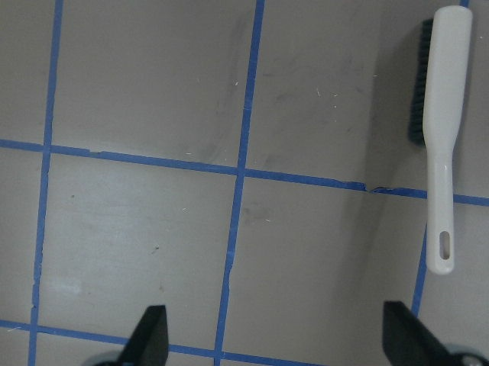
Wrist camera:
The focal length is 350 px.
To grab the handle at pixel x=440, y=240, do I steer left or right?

right

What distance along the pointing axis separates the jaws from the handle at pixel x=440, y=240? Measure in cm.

~19 cm

